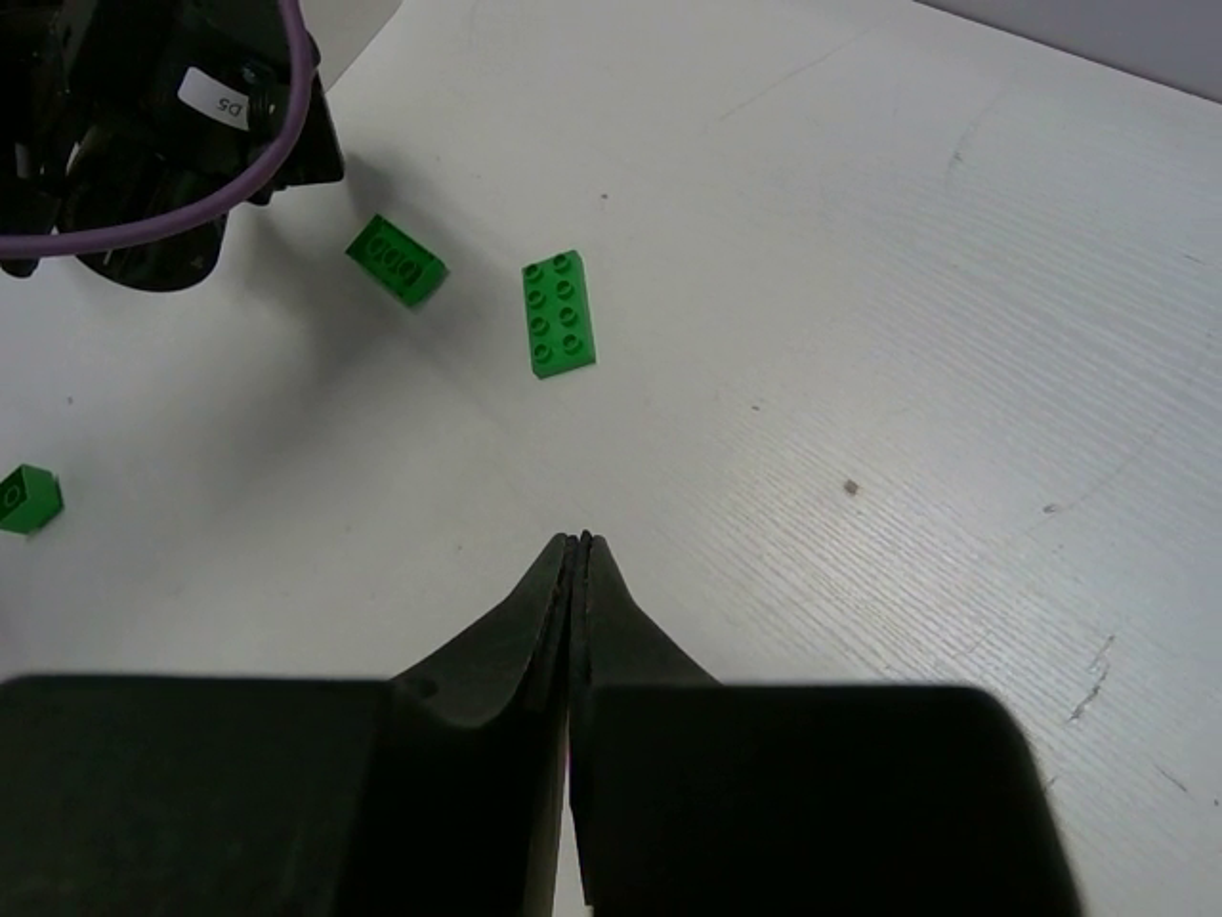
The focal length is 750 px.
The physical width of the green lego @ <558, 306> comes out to 3.1 cm.
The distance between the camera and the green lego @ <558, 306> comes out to 38.2 cm.
